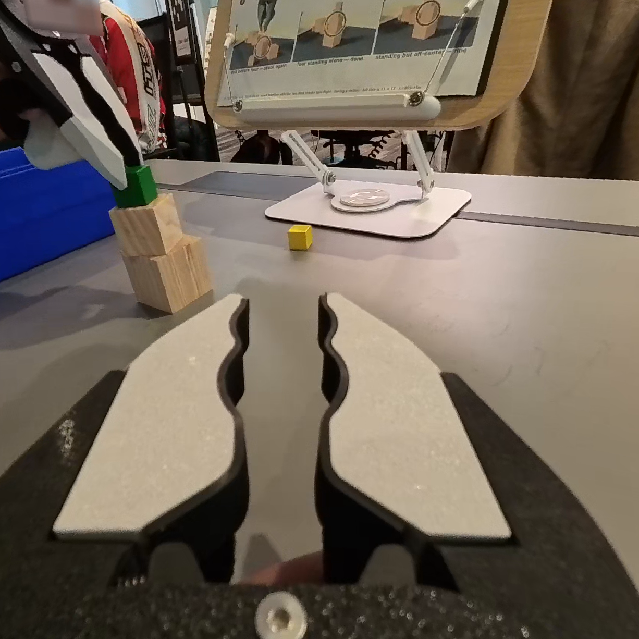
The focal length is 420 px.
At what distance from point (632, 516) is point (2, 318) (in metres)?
0.474

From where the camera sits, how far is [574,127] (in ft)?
4.409

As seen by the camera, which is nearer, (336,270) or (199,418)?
(199,418)

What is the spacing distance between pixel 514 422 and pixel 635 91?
1.389m

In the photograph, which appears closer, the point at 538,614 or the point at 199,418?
the point at 538,614

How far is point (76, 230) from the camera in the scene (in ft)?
1.611

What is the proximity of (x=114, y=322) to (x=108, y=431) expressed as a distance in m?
0.307

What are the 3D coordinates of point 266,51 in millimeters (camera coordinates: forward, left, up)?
(445, 60, 281)

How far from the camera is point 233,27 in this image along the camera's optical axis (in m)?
0.467

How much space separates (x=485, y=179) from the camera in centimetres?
60.5

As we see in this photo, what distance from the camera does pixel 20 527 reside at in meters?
0.058

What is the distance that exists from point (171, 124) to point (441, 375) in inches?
66.00

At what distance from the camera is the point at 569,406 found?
0.240m

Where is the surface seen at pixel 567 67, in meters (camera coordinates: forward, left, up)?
(1.272, -0.689, 0.711)

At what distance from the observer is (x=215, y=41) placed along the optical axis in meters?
0.482

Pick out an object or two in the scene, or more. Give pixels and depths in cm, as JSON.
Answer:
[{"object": "green cube", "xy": [137, 186], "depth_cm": 31.3}]

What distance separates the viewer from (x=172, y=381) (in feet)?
0.286
